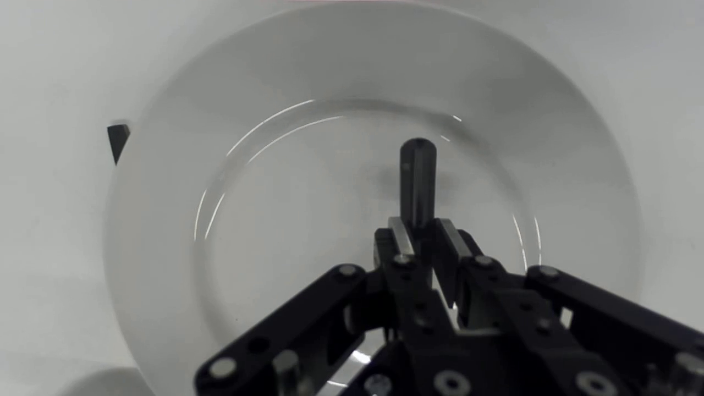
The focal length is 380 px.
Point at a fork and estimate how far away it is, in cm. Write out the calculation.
Position in the image: (418, 173)
Edge pixels: (415, 227), (418, 137)
Size in pixels = √((418 − 415)² + (227 − 137)²) = 90 px
True size ≈ 3.9 cm
Depth = focal length × true size ÷ size in pixels = 380 × 3.9 ÷ 90 = 16.5 cm
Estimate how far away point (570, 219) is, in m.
0.187
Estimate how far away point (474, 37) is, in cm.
17.1
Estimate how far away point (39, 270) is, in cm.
22.6
